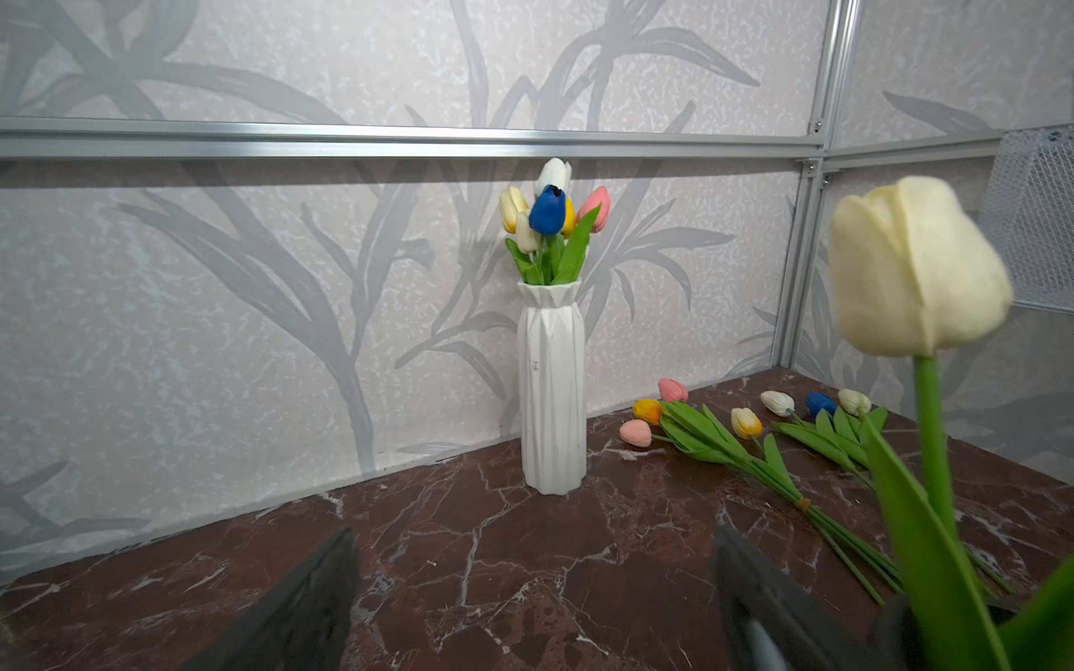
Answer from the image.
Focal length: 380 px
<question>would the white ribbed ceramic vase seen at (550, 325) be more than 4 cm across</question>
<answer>yes</answer>
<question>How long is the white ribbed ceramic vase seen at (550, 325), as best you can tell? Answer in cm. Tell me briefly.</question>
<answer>Best guess, 23.8 cm.</answer>
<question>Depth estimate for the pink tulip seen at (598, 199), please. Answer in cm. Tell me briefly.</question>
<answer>It's about 40.3 cm away.</answer>
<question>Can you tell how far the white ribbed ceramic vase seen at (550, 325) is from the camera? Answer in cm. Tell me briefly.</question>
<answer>The white ribbed ceramic vase seen at (550, 325) sits about 39.9 cm away.</answer>
